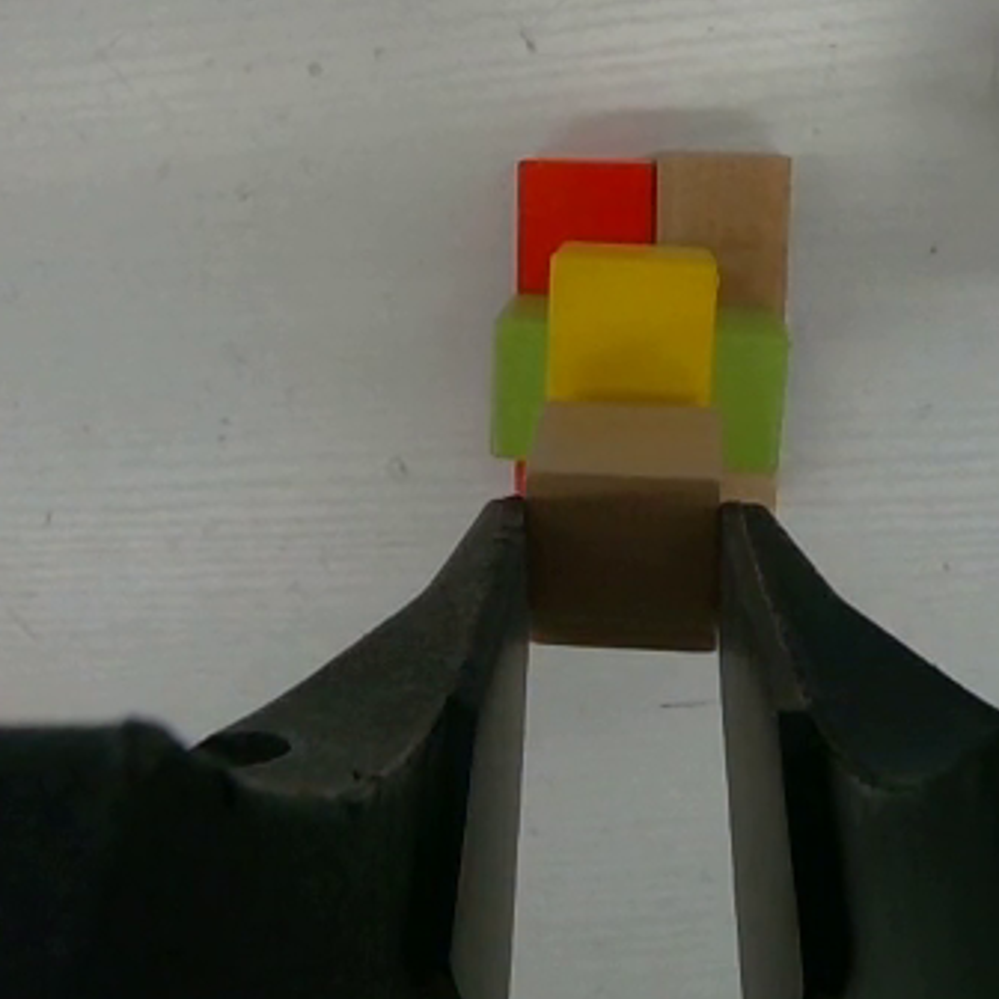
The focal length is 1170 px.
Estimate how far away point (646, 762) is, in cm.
26.5
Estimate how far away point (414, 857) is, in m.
0.063
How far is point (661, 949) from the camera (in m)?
0.275
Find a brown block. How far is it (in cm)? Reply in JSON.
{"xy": [723, 221], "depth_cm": 21.8}
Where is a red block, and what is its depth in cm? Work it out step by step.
Location: (581, 200)
Edge pixels: (518, 225), (655, 225)
Size in pixels = 655 − 518 = 137 px
True size ≈ 2.5 cm
Distance = focal length × true size ÷ size in pixels = 1170 × 2.5 ÷ 137 = 21.4 cm
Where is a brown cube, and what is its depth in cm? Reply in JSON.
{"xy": [622, 483], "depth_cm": 14.2}
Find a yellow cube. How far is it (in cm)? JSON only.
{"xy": [628, 325], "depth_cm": 16.9}
